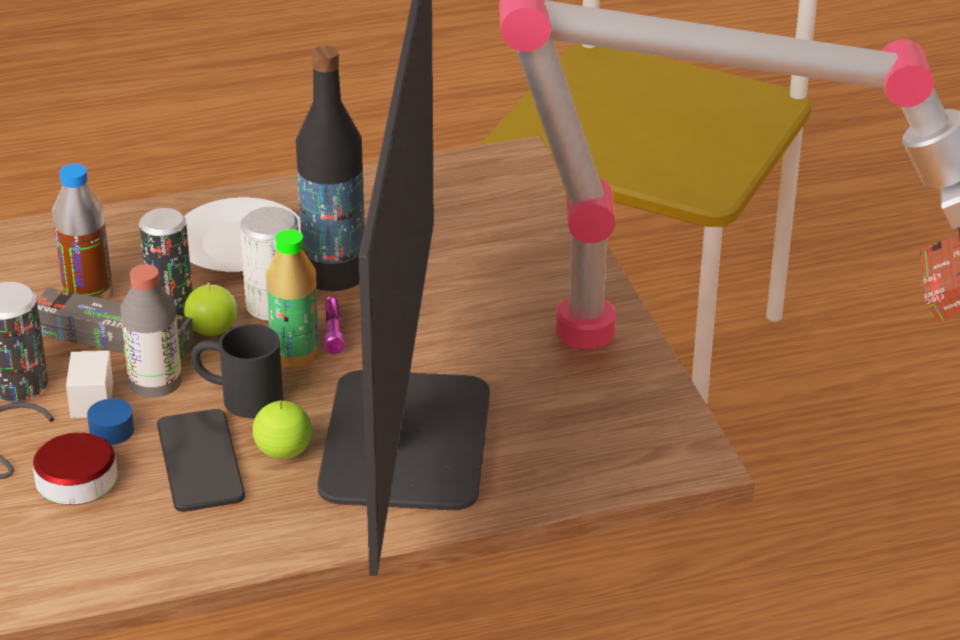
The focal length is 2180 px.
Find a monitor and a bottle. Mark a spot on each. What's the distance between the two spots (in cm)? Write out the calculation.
Monitor: pixel (389, 336), depth ~ 206.4 cm
Bottle: pixel (81, 236), depth ~ 248.6 cm
Difference across the image ~ 38.5 cm
Depth difference = 248.6 - 206.4 = 42.2 cm
Distance = sqrt(difference across the image**2 + depth difference**2) = sqrt(38.5**2 + 42.2**2) = 57.1 cm
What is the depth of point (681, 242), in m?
4.092
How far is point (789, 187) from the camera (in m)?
3.724
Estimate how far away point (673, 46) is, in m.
2.281
